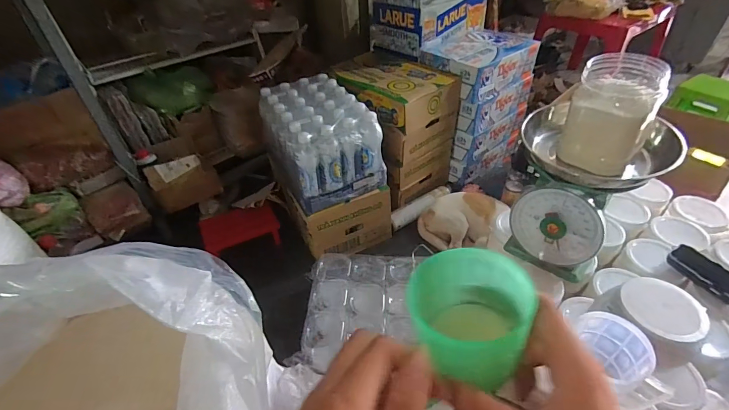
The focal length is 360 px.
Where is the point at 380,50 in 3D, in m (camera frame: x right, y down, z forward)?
(0.064, -0.620, 1.459)

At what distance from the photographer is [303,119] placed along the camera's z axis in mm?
1016

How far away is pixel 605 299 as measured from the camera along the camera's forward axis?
1.829 feet

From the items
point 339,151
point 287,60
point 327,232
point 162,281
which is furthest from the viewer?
point 287,60

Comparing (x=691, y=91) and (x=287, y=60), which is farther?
(x=691, y=91)

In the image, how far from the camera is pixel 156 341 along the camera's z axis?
63.9 cm

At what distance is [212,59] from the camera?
1.508 m

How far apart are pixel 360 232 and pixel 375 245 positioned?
0.088 metres

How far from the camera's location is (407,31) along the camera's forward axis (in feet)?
4.233

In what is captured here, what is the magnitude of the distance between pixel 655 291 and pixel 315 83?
3.416 feet

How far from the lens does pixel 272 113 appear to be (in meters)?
1.079

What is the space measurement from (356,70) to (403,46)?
20.6 centimetres

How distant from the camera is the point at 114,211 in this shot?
1078 millimetres

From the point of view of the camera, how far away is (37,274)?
359 mm

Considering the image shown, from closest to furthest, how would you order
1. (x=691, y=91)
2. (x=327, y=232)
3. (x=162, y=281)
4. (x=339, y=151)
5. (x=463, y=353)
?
1. (x=463, y=353)
2. (x=162, y=281)
3. (x=339, y=151)
4. (x=327, y=232)
5. (x=691, y=91)

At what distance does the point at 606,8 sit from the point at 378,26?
1214mm

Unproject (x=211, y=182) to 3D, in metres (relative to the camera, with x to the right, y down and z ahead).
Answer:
(-0.552, -0.083, 1.312)

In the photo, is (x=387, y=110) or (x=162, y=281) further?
(x=387, y=110)

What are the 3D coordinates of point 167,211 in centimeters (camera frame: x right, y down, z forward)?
(-69.2, 2.2, 127.9)

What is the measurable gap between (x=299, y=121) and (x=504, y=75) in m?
0.741

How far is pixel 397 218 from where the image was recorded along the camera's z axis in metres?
1.252

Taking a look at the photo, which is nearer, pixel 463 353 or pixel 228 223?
pixel 463 353

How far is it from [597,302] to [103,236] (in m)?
1.275
